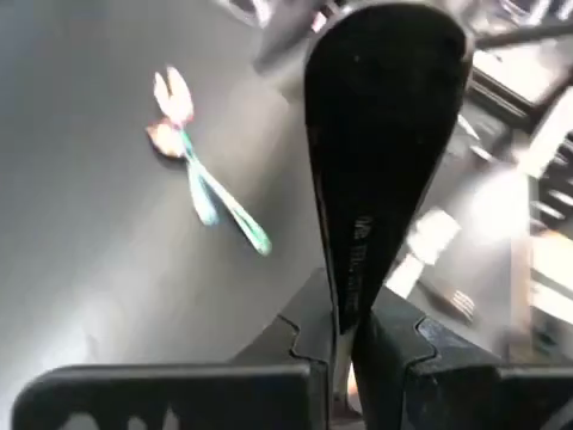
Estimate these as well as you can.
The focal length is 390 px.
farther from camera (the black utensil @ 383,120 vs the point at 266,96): point at 266,96
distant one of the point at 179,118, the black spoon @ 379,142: point at 179,118
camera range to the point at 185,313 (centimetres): 32.0
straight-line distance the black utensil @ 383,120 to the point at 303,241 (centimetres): 34.5
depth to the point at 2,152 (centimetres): 34.1
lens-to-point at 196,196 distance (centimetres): 37.8
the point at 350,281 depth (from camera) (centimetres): 6.7
